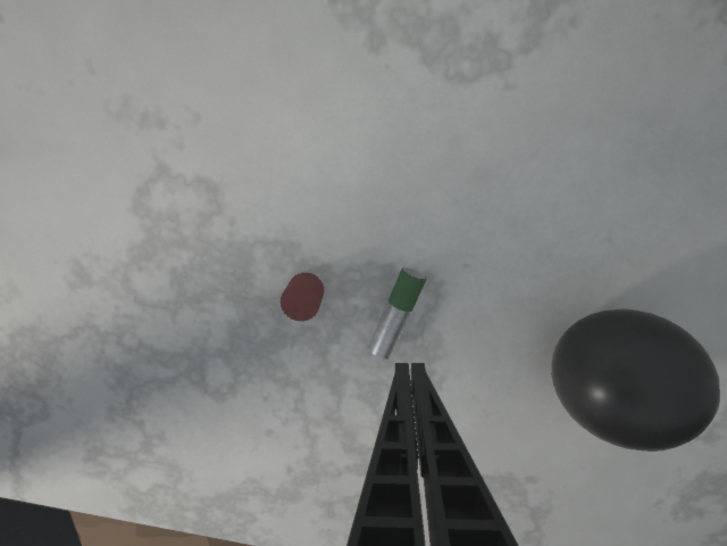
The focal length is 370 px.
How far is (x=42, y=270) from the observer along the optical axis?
201 millimetres

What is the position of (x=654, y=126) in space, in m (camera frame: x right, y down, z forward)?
(0.141, -0.071, 0.177)

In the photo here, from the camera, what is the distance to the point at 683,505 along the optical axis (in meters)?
0.250

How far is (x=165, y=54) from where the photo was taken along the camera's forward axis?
169mm

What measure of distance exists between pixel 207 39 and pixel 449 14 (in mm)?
110

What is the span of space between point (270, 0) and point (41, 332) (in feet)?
0.722

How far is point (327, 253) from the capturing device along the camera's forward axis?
0.197 meters

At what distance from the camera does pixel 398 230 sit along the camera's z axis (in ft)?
0.634

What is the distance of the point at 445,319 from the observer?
20.9cm

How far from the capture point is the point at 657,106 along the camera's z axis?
174 millimetres

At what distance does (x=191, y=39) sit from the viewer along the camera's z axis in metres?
0.167

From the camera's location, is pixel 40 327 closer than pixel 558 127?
No

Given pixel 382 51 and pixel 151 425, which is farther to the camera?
pixel 151 425

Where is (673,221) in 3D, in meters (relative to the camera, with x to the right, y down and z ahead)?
(0.162, -0.027, 0.191)

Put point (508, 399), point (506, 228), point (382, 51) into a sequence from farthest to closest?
point (508, 399), point (506, 228), point (382, 51)

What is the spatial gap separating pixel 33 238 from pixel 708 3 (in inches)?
13.64

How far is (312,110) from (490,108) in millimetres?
85

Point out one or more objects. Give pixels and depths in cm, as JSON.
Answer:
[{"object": "battery", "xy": [397, 313], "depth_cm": 19.3}, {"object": "ball", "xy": [635, 380], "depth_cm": 15.3}, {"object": "cap", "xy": [302, 297], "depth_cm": 18.4}]
